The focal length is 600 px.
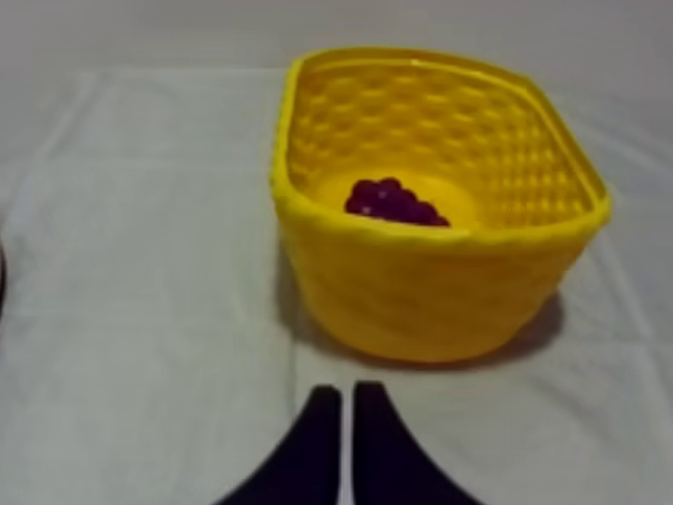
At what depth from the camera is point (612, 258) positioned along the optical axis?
1.386 feet

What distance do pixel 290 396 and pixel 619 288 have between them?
246 millimetres

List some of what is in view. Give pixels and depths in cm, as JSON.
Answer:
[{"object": "yellow lattice-walled plastic basket", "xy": [422, 291], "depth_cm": 28.6}]

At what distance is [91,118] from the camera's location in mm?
542

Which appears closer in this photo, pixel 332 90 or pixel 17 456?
pixel 17 456

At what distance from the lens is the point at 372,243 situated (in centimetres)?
26.6

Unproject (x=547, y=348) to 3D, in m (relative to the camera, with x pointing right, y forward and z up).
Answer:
(0.130, 0.352, -0.059)

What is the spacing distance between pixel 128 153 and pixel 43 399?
255mm

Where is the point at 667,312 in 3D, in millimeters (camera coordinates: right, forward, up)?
(235, 380, -42)

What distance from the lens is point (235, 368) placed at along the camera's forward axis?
0.332m

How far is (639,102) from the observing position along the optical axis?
2.120 ft

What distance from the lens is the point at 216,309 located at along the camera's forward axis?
1.196 feet

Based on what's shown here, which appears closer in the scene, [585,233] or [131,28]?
[585,233]

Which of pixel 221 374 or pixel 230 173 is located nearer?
pixel 221 374

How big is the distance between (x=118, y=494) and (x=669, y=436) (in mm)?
305

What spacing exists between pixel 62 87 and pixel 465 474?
0.561m

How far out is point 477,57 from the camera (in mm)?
621

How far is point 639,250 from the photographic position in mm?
431
